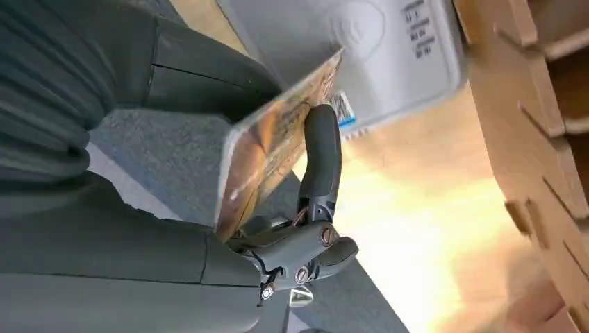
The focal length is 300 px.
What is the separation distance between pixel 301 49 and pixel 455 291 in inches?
10.99

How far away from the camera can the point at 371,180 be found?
212 mm

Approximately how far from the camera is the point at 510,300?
29.1cm

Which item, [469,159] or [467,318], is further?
[467,318]

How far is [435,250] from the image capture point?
0.835ft

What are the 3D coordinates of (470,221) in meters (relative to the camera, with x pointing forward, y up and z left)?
(0.229, -0.041, -0.135)

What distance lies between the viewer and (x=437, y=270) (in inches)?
10.72

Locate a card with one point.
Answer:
(274, 143)

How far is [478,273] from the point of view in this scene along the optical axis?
269 mm

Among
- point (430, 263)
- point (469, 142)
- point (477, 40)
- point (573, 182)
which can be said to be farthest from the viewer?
point (430, 263)

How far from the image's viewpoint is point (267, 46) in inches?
5.24

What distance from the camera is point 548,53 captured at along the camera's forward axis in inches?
2.83

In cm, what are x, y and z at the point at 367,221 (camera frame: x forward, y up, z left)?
(24.1, -4.3, -5.8)

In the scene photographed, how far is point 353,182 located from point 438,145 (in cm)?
6.0

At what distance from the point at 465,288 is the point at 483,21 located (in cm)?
27.2

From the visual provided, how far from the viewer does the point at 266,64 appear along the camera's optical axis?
0.139 metres

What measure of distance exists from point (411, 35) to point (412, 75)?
0.056ft

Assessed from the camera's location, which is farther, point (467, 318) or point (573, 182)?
point (467, 318)
